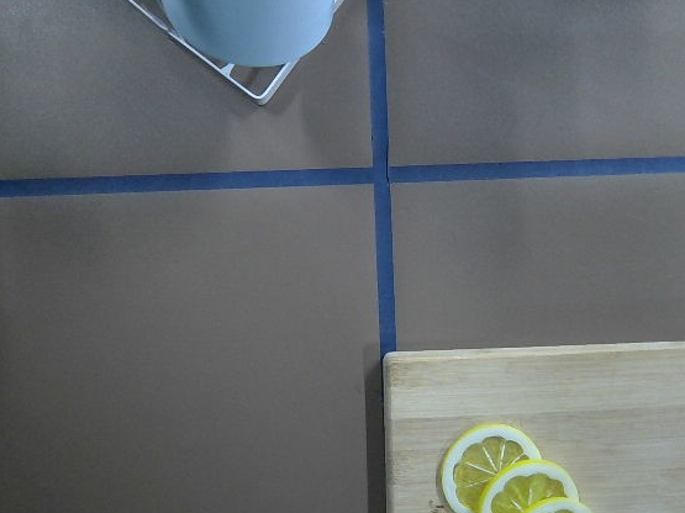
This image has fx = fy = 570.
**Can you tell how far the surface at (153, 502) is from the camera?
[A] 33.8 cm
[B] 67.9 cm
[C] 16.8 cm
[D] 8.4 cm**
[A]

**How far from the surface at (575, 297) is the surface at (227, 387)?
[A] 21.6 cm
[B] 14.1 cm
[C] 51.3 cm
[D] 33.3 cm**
[A]

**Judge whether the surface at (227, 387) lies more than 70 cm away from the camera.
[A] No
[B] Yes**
[A]

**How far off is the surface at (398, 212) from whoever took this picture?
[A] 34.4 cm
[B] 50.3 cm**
[A]

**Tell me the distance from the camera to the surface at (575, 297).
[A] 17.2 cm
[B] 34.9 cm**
[B]

